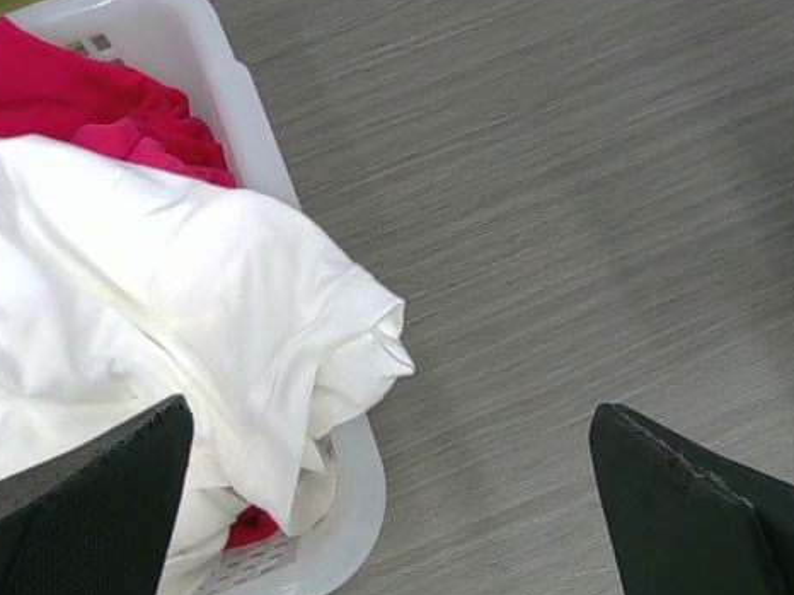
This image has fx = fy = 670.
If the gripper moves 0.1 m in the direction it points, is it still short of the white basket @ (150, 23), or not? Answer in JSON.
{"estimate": true}

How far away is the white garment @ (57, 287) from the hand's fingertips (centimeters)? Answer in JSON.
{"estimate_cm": 13.4}

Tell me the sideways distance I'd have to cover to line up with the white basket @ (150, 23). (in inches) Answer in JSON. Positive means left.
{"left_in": 4.2}

